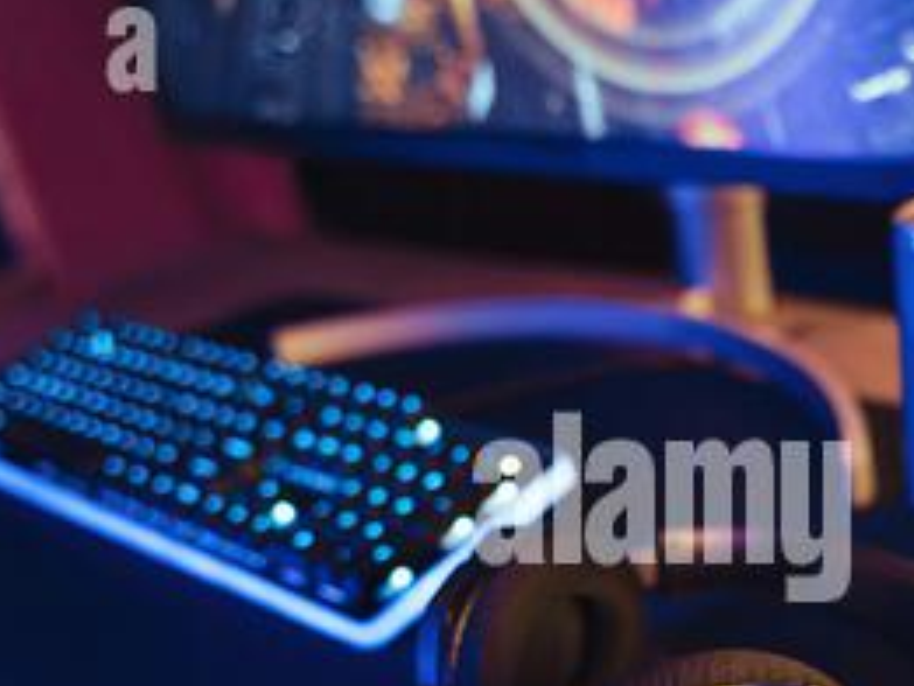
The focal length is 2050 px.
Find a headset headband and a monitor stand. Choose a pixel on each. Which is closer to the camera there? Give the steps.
Headset headband: at (891, 617), depth ≈ 82.6 cm
Monitor stand: at (667, 320), depth ≈ 108.4 cm
Comparison: 82.6 < 108.4
Answer: headset headband
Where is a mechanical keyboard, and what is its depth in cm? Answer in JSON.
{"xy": [243, 470], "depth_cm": 94.9}
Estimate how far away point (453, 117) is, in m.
1.071
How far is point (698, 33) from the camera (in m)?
0.940
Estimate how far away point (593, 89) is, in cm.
99.9
